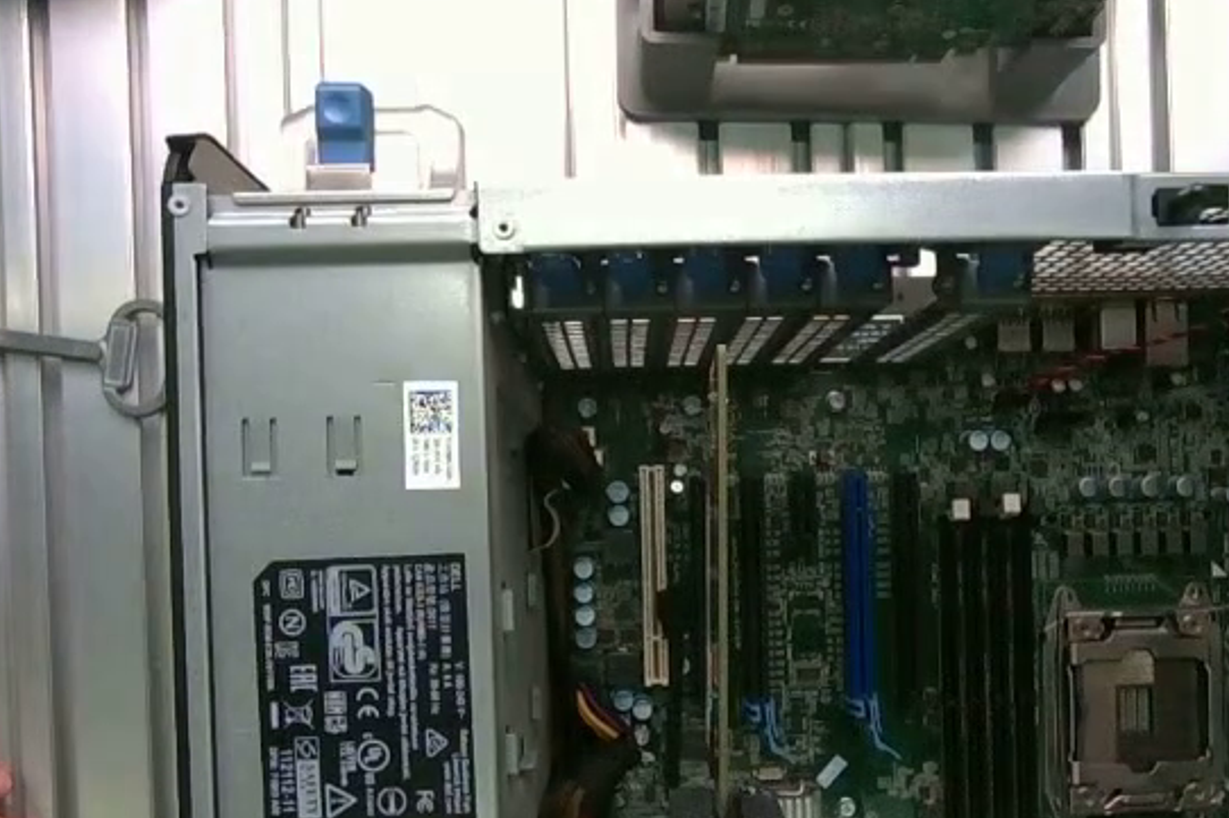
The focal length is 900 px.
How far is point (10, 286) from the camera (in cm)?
36.6
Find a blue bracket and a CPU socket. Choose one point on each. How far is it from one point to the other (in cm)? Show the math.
Blue bracket: at (343, 105), depth ≈ 21.2 cm
CPU socket: at (1134, 735), depth ≈ 36.2 cm
Gap across the image ≈ 32.8 cm
Depth gap = 36.2 - 21.2 = 15.0 cm
Distance = sqrt(gap across the image^2 + depth gap^2) = sqrt(32.8^2 + 15.0^2) = 36.1 cm
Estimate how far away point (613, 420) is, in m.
0.36
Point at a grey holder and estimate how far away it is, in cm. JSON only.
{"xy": [676, 78], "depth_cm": 36.1}
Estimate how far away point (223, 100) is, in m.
0.37
